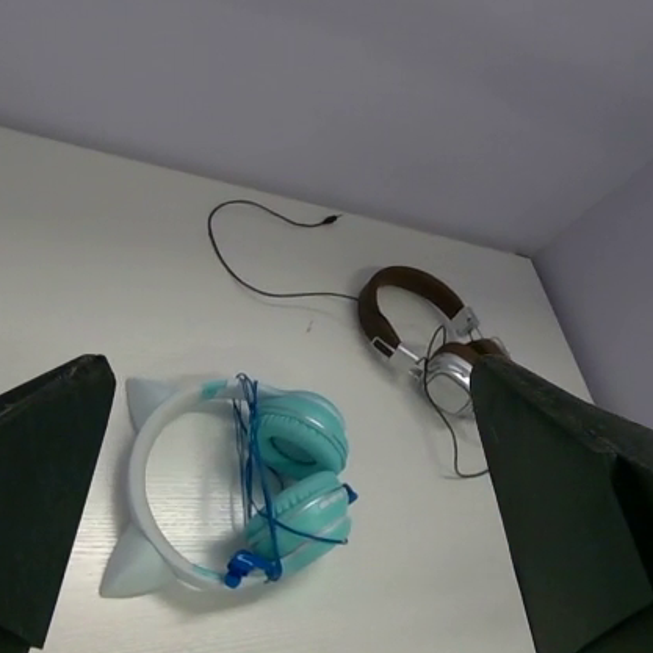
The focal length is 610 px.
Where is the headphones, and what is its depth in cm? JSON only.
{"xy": [288, 431], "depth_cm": 49.6}
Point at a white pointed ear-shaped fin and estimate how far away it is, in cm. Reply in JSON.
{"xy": [137, 572], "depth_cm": 43.8}
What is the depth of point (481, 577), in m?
0.591
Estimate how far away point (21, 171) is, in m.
0.581
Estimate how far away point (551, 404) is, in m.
0.108
